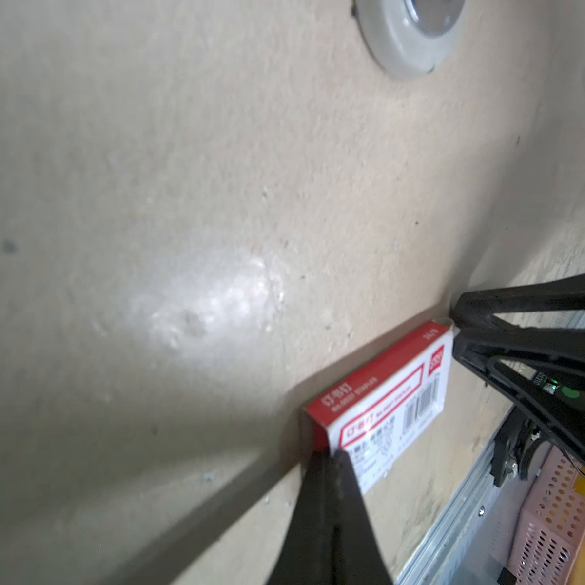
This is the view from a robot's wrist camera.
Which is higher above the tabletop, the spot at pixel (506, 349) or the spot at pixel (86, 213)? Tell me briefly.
It's the spot at pixel (506, 349).
